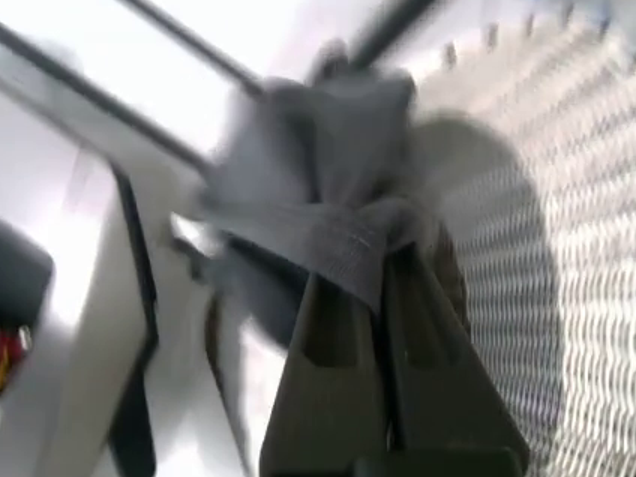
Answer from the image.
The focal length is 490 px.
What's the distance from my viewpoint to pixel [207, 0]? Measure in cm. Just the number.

69.3

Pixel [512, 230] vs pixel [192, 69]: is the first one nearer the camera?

Yes

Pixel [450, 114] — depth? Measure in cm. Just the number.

44.7

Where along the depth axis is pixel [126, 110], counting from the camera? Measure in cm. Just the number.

64.3

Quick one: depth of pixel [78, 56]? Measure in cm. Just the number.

63.2

